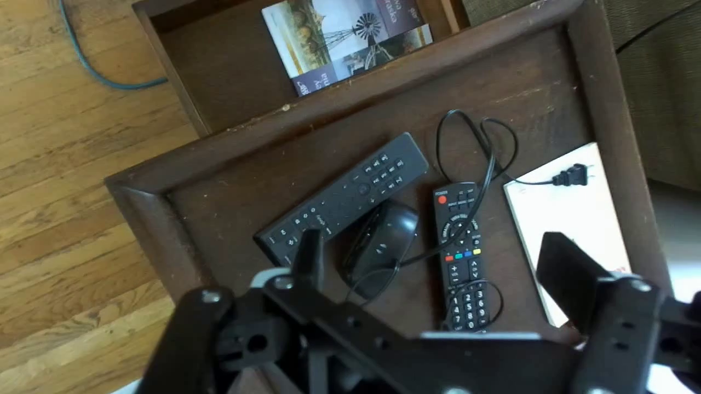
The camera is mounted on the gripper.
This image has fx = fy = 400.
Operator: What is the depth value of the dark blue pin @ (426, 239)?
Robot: I don't see the dark blue pin anywhere in the frame.
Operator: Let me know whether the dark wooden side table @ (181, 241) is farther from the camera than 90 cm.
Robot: No.
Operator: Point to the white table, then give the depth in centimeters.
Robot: I can't answer that: there isn't a white table in the photo.
